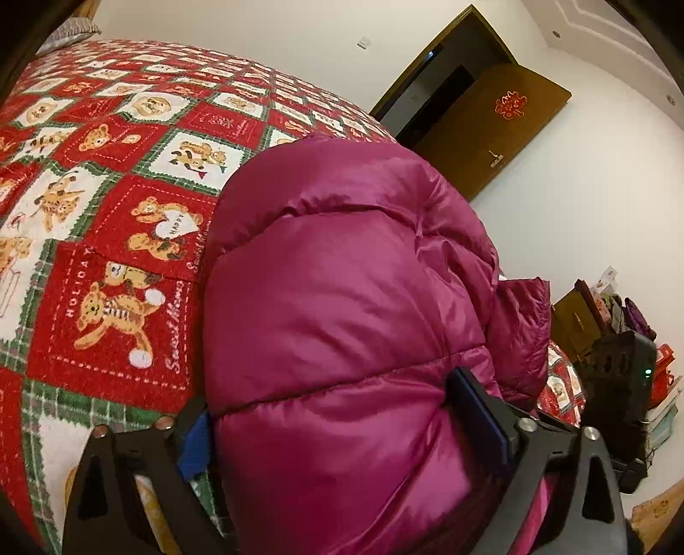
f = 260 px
**Question:** Distance of the surface at [365, 471] relative to the surface at [438, 116]? [m] Digits only.
**Answer:** 3.093

**Question:** Compute the depth of the surface at [365, 471] in camera coordinates. [m] Digits only.
**Answer:** 0.064

**Question:** Checking: how far is the surface at [491, 116] from my camera right now? [m] Digits only.
**Answer:** 1.743

**Question:** Would you say the surface at [304, 397] or the surface at [447, 378] is farther from the camera?
**Answer:** surface at [447, 378]

